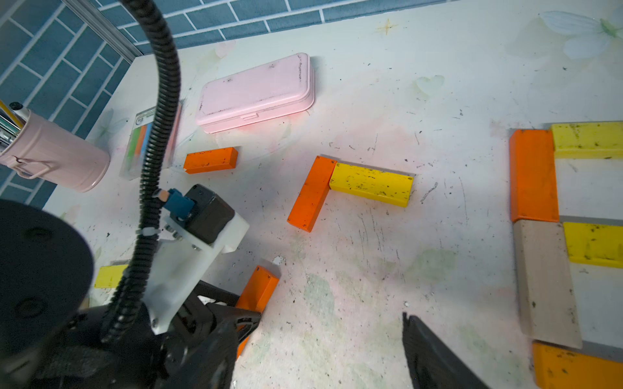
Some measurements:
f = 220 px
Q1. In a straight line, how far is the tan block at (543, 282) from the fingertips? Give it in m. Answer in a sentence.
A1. From the end effector fingertips to the tan block at (543, 282) it is 0.201 m.

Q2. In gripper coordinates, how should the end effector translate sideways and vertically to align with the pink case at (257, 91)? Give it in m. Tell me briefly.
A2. It's 0.092 m left and 0.079 m up.

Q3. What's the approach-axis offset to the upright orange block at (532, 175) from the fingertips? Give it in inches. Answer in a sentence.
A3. Along where the gripper points, the separation between its tips and the upright orange block at (532, 175) is 5.2 in.

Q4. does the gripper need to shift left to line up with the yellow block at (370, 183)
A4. nope

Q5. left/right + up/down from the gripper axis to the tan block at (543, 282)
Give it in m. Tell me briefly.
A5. Move 0.183 m right and 0.045 m down.

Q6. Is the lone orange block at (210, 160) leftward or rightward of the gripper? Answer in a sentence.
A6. Measured against the claw, the lone orange block at (210, 160) lies left.

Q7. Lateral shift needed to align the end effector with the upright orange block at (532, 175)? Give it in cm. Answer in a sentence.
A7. Laterally, the upright orange block at (532, 175) lies away from the gripper tips by 20.2 cm right.

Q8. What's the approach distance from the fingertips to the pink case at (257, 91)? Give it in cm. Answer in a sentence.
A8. Counting only the direction the gripper points, the pink case at (257, 91) is ahead of the jaw tips by 31.1 cm.

